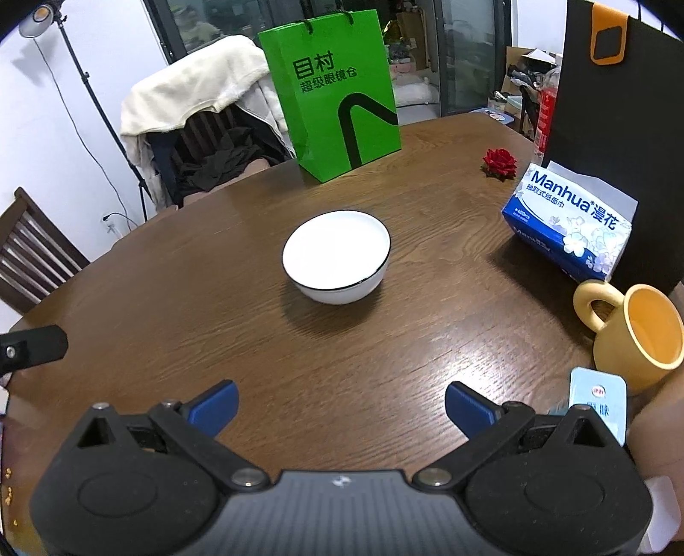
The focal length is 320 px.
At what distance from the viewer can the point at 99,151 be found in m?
1.089

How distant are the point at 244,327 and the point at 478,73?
2684 millimetres

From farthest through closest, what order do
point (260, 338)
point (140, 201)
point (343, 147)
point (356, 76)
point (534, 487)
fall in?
1. point (140, 201)
2. point (343, 147)
3. point (356, 76)
4. point (260, 338)
5. point (534, 487)

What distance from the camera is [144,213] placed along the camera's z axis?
148.5 cm

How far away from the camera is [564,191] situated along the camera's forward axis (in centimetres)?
26.0

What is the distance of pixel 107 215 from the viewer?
1.283 m

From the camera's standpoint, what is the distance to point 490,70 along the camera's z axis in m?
1.801

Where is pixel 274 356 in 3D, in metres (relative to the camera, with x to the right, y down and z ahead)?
(-0.076, 0.052, 0.339)

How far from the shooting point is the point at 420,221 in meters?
0.416

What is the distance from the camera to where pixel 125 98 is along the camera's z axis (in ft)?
2.591

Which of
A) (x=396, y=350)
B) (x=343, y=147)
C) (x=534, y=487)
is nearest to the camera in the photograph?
(x=534, y=487)

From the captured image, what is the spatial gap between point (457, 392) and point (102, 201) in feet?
6.023

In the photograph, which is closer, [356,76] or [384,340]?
[384,340]

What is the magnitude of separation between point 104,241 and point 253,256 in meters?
1.341

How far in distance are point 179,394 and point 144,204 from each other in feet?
5.251

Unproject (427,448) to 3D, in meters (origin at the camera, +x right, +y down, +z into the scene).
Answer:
(0.075, 0.126, 0.260)

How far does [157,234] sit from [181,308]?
230mm

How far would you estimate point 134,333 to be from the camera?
39.5cm

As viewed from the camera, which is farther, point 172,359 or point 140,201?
point 140,201

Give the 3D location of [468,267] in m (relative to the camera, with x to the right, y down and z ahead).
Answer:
(0.149, -0.050, 0.361)

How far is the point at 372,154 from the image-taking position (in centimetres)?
51.1
